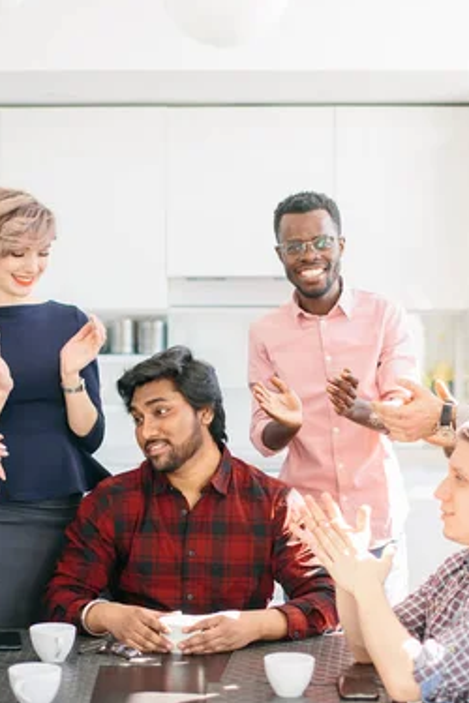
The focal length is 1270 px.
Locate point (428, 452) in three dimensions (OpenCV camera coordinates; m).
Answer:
(0.82, 0.43, 5.39)

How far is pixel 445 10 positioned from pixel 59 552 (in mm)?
2655

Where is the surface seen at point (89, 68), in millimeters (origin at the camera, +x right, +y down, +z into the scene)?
(-518, -1007, 4557)

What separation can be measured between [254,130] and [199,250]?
53 centimetres

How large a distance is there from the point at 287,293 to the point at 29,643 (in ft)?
11.5

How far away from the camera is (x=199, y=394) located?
269 centimetres

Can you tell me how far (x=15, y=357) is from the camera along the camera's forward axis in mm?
2904

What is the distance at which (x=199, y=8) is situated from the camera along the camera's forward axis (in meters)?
2.23

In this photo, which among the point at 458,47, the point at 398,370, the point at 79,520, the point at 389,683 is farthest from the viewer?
the point at 458,47

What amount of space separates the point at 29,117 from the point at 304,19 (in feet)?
4.15

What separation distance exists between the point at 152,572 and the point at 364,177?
9.71 ft

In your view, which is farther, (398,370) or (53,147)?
(53,147)

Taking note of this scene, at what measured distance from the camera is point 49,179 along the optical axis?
5.20 meters

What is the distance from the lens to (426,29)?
15.1ft

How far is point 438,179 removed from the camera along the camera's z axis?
17.1 feet

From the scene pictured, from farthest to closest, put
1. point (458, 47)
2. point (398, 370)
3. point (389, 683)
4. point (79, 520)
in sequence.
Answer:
point (458, 47) > point (398, 370) > point (79, 520) > point (389, 683)

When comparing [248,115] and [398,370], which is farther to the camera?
[248,115]

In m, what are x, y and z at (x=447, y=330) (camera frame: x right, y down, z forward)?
(0.95, -0.09, 5.71)

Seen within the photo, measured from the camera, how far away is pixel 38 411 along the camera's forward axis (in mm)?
2916

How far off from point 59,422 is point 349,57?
2.20 meters

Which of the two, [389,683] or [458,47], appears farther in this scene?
[458,47]

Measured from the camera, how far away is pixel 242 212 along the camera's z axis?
5.21 meters

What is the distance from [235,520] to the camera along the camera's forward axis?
102 inches
